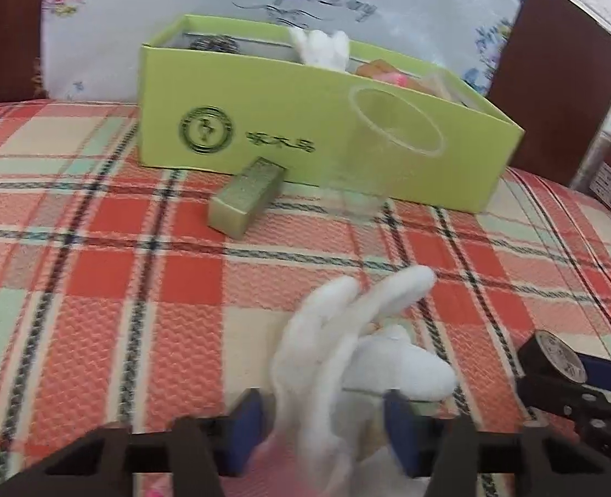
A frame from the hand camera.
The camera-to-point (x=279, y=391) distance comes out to 14 cm.
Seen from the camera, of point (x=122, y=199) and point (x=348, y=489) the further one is point (x=122, y=199).
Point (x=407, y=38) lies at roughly 37 cm from the camera.
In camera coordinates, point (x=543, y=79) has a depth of 41 cm.
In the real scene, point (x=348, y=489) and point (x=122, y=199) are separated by 21 cm, point to point.
